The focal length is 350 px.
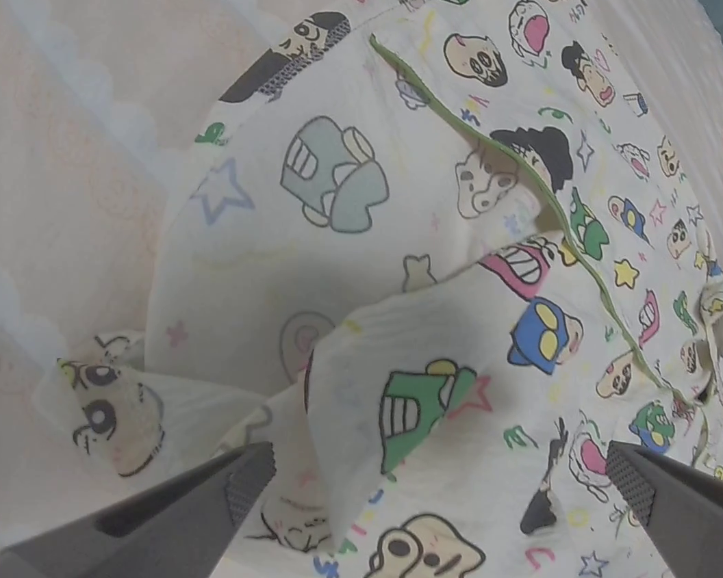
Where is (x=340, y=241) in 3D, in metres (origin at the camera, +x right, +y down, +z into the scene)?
(-0.008, -0.018, 0.136)

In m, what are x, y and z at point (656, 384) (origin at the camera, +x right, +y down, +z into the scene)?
(0.236, 0.083, 0.220)

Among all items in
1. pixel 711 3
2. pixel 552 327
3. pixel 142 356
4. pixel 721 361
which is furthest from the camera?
pixel 711 3

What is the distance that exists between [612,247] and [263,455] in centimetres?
22.9

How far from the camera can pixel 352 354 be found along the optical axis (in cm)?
12.0

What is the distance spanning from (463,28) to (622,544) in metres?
0.390

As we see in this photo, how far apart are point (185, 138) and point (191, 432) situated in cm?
10.3

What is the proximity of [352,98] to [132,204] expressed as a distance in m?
0.096

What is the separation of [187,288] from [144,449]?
55 millimetres

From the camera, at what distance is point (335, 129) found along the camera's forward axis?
0.454 ft

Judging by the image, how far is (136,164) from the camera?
11.8 centimetres

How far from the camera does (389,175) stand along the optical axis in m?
0.145

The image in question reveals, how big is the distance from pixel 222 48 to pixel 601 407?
11.47 inches

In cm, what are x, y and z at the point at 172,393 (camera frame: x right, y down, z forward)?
(-6.2, 3.3, 10.9)

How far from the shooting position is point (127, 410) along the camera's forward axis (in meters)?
0.106

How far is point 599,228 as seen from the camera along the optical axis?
0.190m

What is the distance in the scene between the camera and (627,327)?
0.196m

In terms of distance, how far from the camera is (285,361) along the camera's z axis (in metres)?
0.124

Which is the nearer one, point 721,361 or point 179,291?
point 179,291

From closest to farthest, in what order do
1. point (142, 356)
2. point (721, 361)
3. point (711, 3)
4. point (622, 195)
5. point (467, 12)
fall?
point (142, 356) → point (467, 12) → point (622, 195) → point (721, 361) → point (711, 3)

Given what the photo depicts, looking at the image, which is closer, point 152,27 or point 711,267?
point 152,27

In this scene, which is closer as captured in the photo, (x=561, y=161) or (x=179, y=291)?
(x=179, y=291)

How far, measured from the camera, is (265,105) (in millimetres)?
130
